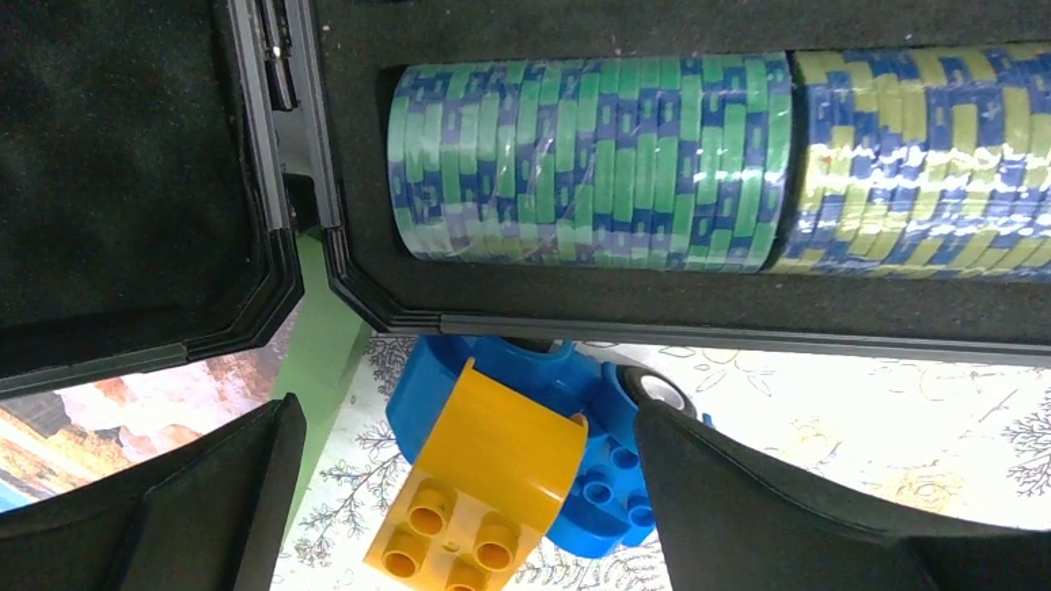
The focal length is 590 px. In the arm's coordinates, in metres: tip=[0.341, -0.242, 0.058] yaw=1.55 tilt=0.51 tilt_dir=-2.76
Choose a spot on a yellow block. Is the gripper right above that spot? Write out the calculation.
Yellow block: pixel (473, 512)
Spot straight below the gripper: (469, 405)
Error right in the image: about 0.007 m
Error up in the image: about -0.010 m
Image right, in the arm's axes = (cos(yaw), sin(yaw)) = (cos(1.55), sin(1.55)) = (0.021, 1.000)
Image up, in the arm's axes = (-sin(yaw), cos(yaw)) = (-1.000, 0.021)
Move = error right * image right + error up * image up = 0.007 * (0.021, 1.000) + (-0.010) * (-1.000, 0.021) = (0.010, 0.007) m
New position = tip + move = (0.341, -0.242) + (0.010, 0.007) = (0.351, -0.235) m
Distance to move = sqrt(0.010^2 + 0.007^2) = 0.012 m
Lined up (within 0.02 m)? 0.012 < 0.02, so yes
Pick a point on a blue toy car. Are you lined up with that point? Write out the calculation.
Blue toy car: pixel (581, 386)
Spot straight below the gripper: (469, 405)
Error right in the image: about 0.027 m
Error up in the image: about -0.005 m, ignoring height (the point only appears above the landing spot because of the viewpoint)
Image right, in the arm's axes = (cos(yaw), sin(yaw)) = (cos(1.55), sin(1.55)) = (0.021, 1.000)
Image up, in the arm's axes = (-sin(yaw), cos(yaw)) = (-1.000, 0.021)
Move = error right * image right + error up * image up = 0.027 * (0.021, 1.000) + (-0.005) * (-1.000, 0.021) = (0.006, 0.027) m
New position = tip + move = (0.341, -0.242) + (0.006, 0.027) = (0.347, -0.215) m
Distance to move = sqrt(0.006^2 + 0.027^2) = 0.028 m
Lined up (within 0.02 m)? 0.028 >= 0.02, so no
